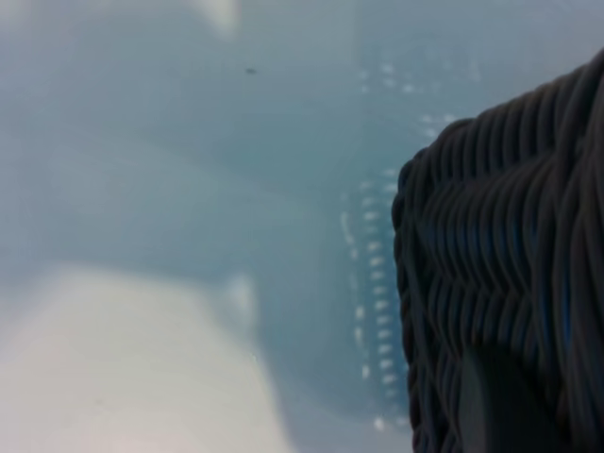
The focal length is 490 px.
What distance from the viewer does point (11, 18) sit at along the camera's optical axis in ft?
0.640

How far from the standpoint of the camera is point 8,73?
19.2cm

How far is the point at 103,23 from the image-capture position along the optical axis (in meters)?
0.206

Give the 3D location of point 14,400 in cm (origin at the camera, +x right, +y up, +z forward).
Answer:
(-11.2, -7.1, 18.8)

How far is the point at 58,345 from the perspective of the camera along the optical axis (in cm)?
19.3

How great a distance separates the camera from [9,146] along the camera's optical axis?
0.626ft

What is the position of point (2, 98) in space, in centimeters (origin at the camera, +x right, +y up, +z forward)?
(-11.9, 4.5, 19.1)

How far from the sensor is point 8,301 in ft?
0.619

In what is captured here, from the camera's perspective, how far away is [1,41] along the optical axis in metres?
0.192

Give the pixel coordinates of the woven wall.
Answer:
[500,244]

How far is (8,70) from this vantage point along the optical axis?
192mm
